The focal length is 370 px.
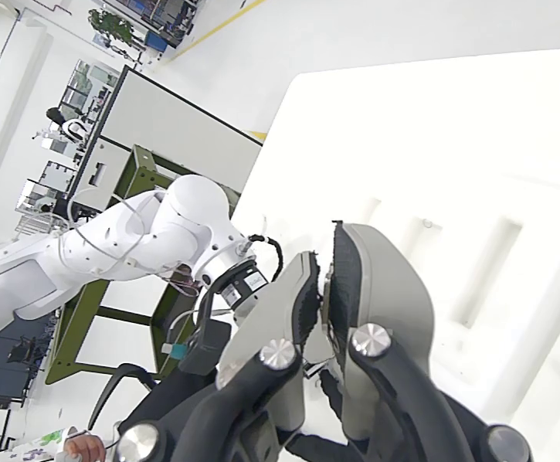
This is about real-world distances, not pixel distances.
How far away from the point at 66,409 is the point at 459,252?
504.2cm

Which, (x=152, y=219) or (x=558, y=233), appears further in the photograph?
(x=152, y=219)

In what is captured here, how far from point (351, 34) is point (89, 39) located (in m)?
5.585

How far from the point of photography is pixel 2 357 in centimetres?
505.1

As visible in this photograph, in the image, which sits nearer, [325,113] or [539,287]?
[539,287]

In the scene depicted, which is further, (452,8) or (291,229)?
(452,8)

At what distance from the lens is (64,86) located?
6149mm

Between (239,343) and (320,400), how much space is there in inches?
16.02

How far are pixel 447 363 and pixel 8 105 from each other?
23.894ft

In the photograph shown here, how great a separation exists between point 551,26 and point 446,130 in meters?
1.022

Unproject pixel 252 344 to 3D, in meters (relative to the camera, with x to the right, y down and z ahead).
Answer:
(-0.008, 0.029, 0.094)

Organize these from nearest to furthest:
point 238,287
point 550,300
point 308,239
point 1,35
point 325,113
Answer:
point 550,300 < point 238,287 < point 308,239 < point 325,113 < point 1,35

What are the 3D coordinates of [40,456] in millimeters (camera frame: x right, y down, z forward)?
(-622, 580, 968)

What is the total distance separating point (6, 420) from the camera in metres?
5.273

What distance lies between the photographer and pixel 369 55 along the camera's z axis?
6.049ft

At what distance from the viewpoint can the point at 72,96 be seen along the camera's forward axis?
6.020 metres

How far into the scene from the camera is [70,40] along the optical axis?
239.41 inches

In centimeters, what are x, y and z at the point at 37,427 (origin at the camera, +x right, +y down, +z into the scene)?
(-311.0, 250.6, 484.1)

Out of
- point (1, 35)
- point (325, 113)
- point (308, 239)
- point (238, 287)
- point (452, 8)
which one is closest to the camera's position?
point (238, 287)

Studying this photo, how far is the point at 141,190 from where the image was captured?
1.067 m

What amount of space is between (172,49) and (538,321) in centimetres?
705.9

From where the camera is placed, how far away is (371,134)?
20.58 inches

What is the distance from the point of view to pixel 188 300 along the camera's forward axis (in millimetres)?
1438
